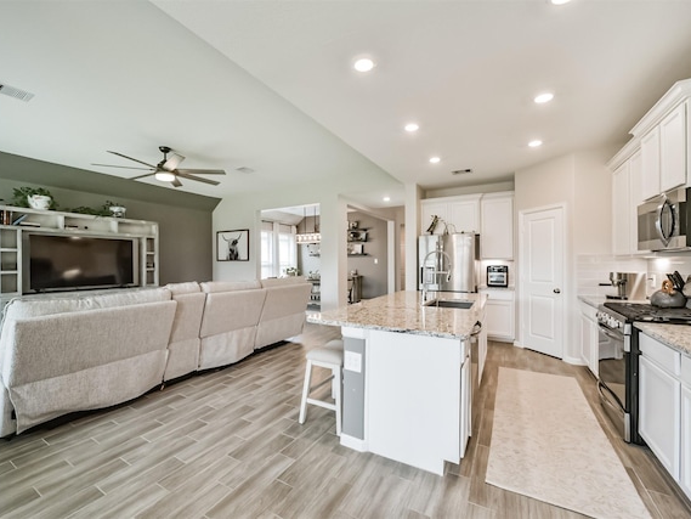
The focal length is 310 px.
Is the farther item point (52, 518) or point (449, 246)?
point (449, 246)

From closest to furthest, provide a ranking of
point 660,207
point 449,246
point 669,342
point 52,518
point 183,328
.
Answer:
1. point 52,518
2. point 669,342
3. point 660,207
4. point 183,328
5. point 449,246

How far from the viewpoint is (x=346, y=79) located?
2221 mm

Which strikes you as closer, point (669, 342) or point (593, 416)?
point (669, 342)

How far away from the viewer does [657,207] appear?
2615 millimetres

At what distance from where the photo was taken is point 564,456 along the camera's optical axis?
213cm

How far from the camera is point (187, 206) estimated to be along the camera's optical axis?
7224 mm

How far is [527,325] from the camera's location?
4.57 meters

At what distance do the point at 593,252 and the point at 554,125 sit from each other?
1.80 metres

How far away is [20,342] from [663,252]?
4.92 meters

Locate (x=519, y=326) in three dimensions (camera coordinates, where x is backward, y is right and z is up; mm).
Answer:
(-4692, 2571, -996)

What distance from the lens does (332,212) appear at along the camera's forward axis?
6.02m

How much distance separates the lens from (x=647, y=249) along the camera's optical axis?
2.80 metres

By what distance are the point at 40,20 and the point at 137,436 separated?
3.00 metres

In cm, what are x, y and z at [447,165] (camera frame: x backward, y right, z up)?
(-438, 142, 132)

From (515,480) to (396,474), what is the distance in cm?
70

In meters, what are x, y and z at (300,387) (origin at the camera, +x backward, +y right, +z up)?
(-3.16, -0.48, -1.33)

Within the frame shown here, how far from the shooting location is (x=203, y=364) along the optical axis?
3.37m

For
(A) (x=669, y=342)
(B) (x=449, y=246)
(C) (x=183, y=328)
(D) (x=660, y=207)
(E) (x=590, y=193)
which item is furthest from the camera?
(B) (x=449, y=246)

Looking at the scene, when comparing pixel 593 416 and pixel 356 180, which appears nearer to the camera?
pixel 593 416

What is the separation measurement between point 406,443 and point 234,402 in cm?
163

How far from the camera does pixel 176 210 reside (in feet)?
23.2

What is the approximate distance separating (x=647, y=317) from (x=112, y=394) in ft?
13.6
